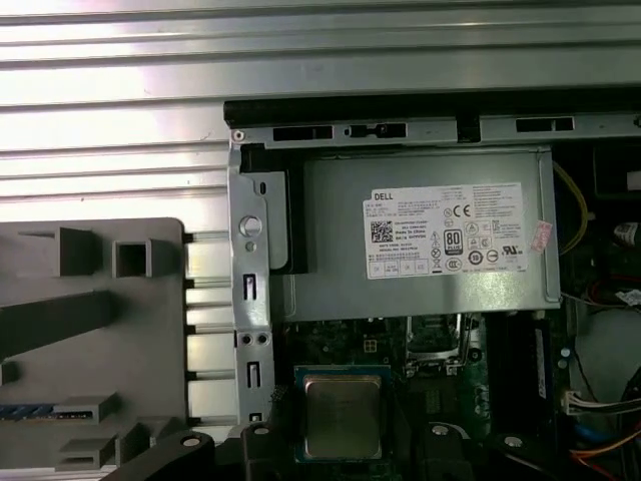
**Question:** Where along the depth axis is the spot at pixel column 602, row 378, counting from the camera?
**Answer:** 344 mm or so.

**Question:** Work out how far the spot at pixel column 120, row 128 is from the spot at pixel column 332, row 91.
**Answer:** Looks like 189 mm.

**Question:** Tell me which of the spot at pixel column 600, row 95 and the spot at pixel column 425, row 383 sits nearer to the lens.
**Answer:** The spot at pixel column 600, row 95 sits closer.

